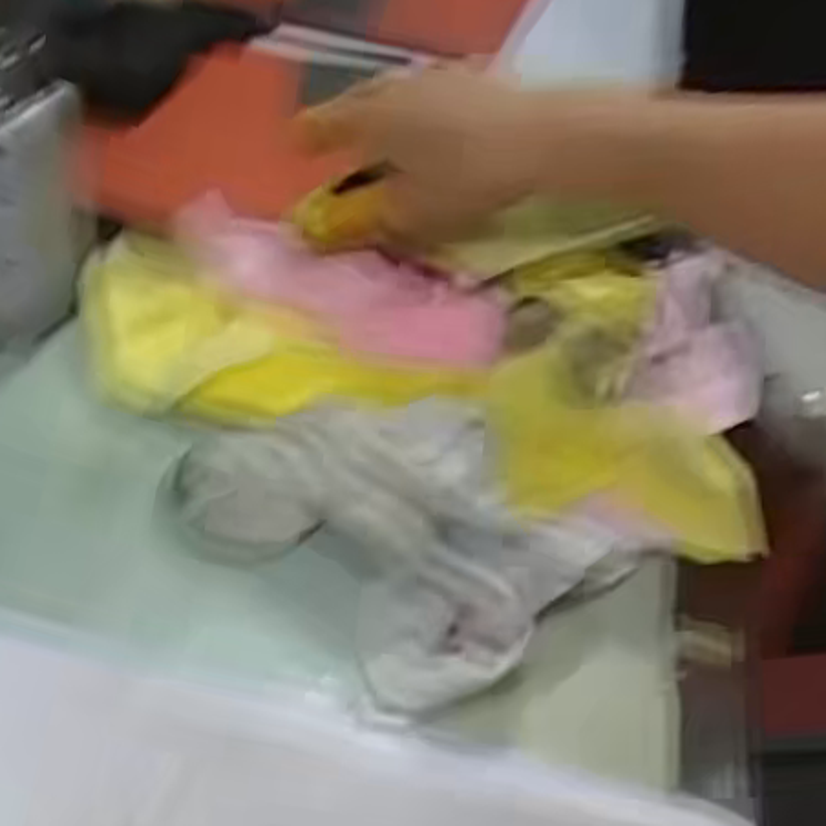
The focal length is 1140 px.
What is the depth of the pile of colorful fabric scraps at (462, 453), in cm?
49.4
